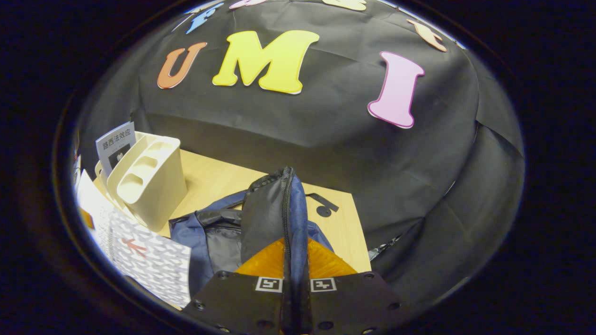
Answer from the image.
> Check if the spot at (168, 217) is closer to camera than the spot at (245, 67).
Yes
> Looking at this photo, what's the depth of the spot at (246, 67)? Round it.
41 cm
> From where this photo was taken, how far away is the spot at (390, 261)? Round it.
55 cm
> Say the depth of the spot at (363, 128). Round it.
44 cm
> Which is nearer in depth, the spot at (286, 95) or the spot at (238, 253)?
The spot at (238, 253)
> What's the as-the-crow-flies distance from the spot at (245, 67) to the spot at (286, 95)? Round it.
20 cm
